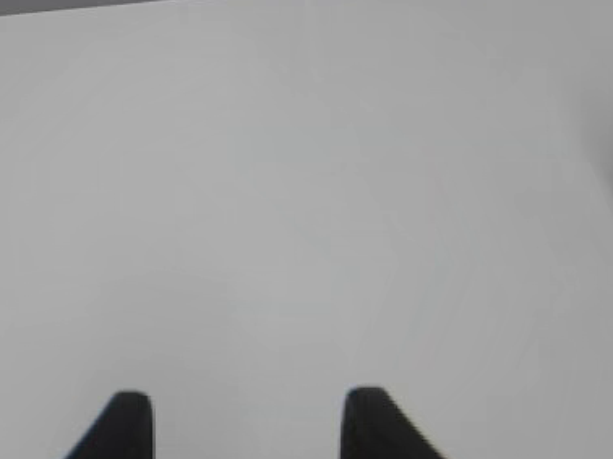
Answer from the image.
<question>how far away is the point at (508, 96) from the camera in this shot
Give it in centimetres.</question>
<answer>62.7 cm</answer>
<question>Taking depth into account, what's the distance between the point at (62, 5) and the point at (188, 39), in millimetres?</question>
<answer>206 mm</answer>
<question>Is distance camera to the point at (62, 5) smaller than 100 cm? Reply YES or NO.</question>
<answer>YES</answer>
